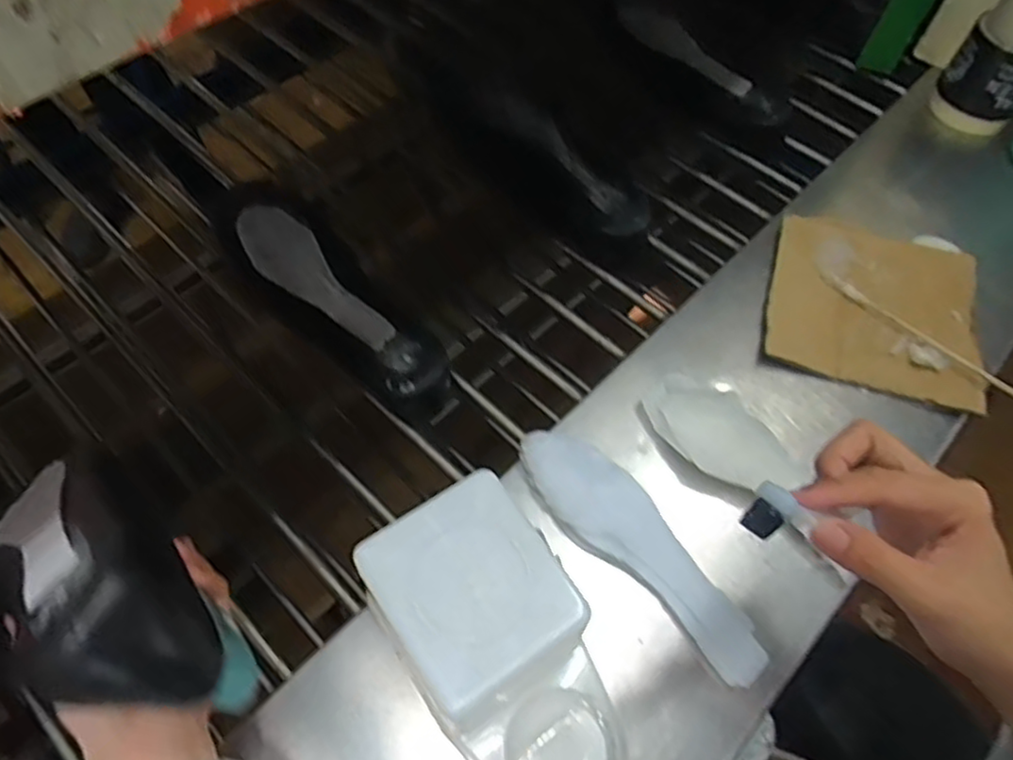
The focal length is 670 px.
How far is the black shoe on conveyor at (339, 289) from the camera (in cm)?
59.0
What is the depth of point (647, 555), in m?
0.467
